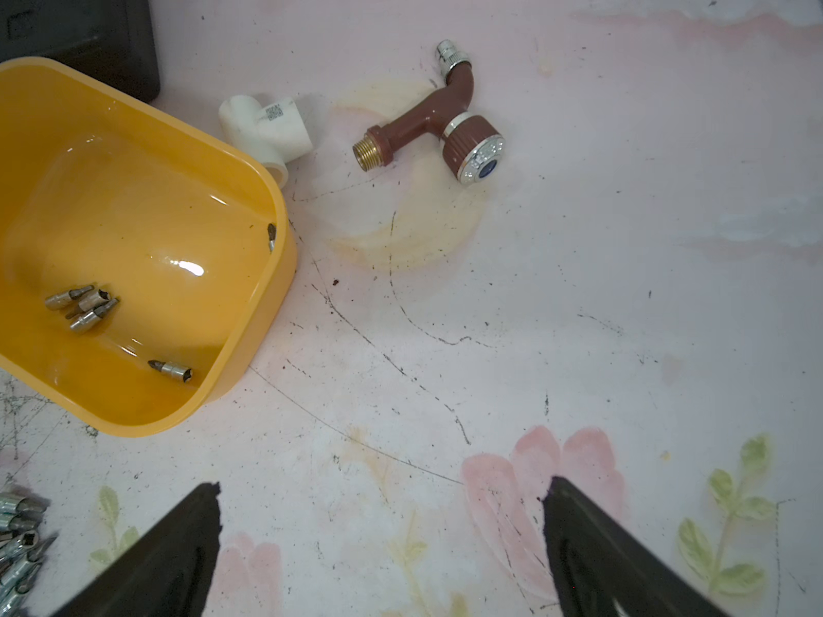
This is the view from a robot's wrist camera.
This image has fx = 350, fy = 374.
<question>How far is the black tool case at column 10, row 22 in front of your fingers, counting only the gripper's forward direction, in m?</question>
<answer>0.226</answer>
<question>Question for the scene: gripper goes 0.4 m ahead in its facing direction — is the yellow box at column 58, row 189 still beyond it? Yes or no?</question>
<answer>No.</answer>
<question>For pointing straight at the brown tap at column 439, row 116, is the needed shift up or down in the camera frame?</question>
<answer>up</answer>
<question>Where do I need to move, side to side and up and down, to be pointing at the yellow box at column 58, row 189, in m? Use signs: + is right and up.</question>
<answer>(-0.261, 0.039)</answer>
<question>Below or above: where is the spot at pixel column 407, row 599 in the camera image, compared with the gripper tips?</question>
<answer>Below.</answer>
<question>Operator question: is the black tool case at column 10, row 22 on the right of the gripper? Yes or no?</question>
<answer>No.</answer>
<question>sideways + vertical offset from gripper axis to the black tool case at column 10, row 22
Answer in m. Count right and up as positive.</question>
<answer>(-0.255, 0.142)</answer>
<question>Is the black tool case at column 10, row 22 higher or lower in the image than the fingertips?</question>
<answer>Higher.</answer>
